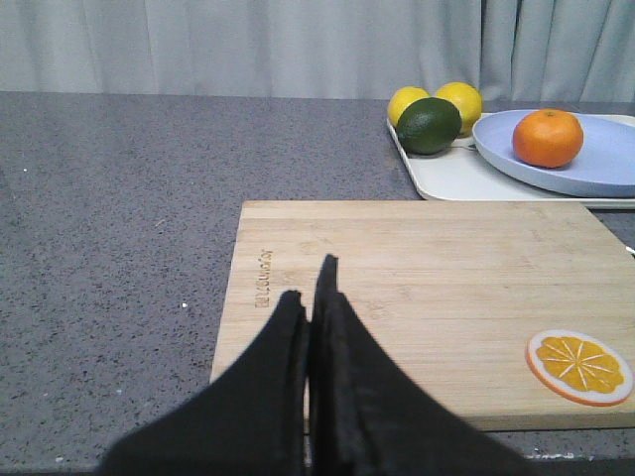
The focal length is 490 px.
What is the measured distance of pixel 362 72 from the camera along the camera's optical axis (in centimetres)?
78.6

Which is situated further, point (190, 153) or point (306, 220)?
point (190, 153)

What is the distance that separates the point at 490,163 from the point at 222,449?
54.7cm

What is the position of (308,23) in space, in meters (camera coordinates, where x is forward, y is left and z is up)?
(0.743, 0.016, 0.293)

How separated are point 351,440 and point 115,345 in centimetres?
29.5

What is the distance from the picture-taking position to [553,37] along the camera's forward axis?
0.77 metres

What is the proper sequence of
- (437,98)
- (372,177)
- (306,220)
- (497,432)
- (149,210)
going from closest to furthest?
(497,432), (306,220), (149,210), (372,177), (437,98)

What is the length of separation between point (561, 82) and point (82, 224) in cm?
74.5

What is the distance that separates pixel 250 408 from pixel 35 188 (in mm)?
524

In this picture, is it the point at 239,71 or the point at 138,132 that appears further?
the point at 239,71

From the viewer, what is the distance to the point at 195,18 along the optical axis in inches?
28.90

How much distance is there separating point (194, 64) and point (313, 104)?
19.6 cm

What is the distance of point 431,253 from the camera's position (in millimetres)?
394

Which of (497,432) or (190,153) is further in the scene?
(190,153)

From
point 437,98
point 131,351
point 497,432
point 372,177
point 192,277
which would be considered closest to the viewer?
point 497,432

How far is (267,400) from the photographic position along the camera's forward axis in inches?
2.80

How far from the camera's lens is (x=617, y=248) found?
0.41m

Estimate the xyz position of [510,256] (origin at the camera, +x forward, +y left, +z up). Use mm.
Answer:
(394, -155, -33)

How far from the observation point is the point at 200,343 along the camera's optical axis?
1.065ft

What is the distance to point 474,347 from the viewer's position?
0.31 meters

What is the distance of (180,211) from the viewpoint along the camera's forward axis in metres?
0.47

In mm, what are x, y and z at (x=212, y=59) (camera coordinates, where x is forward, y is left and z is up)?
(767, 166, 246)

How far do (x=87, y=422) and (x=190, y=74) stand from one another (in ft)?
2.02
